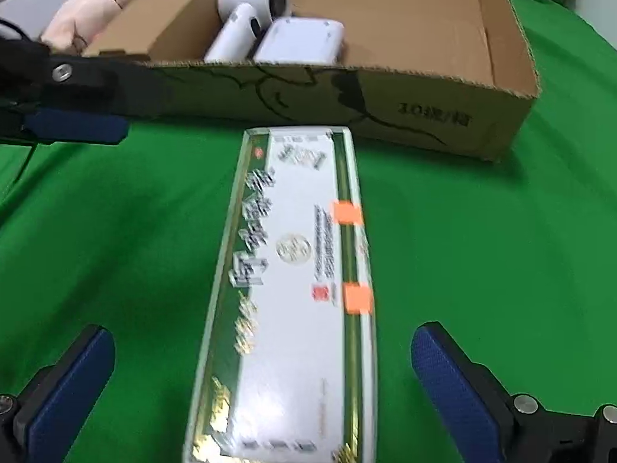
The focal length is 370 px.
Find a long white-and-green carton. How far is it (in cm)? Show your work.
Location: (291, 301)
Endpoints: (210, 301), (375, 311)
Apparent span = √((375 - 210)² + (311 - 301)²) = 165 px
Actual span ≈ 7.2 cm
Depth = focal length × actual span / apparent span = 370 × 7.2 / 165 = 16.1 cm
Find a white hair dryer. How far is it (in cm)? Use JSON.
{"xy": [249, 18], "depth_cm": 30.4}
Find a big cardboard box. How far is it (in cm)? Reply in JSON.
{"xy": [379, 106], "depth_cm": 21.6}
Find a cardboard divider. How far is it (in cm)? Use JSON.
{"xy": [178, 0], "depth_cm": 29.9}
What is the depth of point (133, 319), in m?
0.197
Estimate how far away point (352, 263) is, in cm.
15.9
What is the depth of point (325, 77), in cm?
20.6
